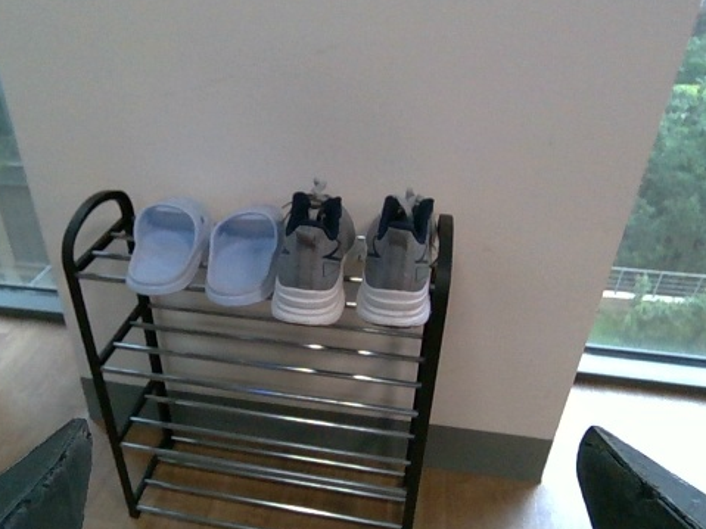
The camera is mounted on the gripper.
To grasp the white slipper at (171, 229), the gripper must open about 90 mm.
Comparing the white slipper at (171, 229) with the rack at (314, 464), the nearer to the camera is the white slipper.
